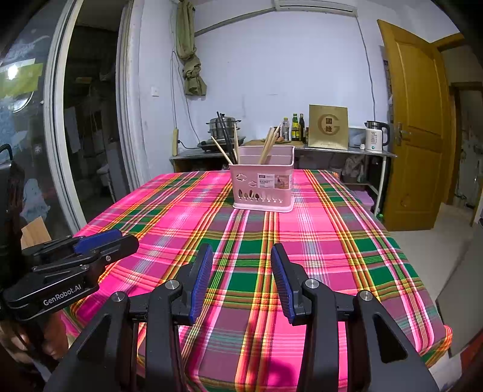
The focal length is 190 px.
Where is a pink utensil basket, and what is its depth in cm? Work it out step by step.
Location: (260, 187)
Endpoints: (231, 178), (292, 178)
Size in pixels = 292 - 231 = 61 px
Real size ≈ 14.0 cm
Depth = focal length × real size / size in pixels = 190 × 14.0 / 61 = 43.6 cm
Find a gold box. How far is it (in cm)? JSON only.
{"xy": [327, 121], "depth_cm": 109.4}
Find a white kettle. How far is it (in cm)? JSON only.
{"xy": [374, 143], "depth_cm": 103.5}
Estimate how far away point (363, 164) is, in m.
1.351
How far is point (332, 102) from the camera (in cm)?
138.1
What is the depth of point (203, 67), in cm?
152.8
